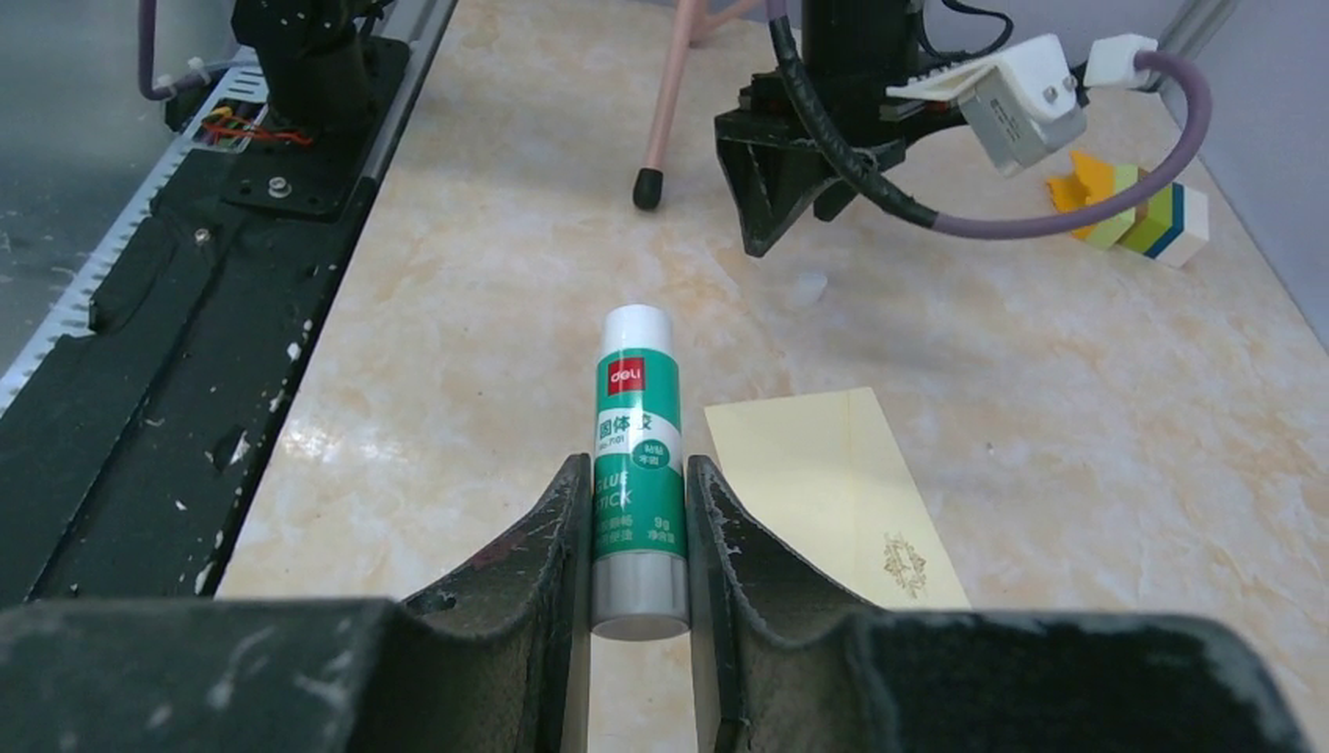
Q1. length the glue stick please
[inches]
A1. roughly 2.9 inches

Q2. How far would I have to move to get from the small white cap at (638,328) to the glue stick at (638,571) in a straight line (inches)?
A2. roughly 2.2 inches

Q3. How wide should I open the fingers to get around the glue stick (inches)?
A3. roughly 0.7 inches

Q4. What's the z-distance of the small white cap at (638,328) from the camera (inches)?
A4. roughly 6.1 inches

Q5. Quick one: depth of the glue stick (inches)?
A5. roughly 4.8 inches

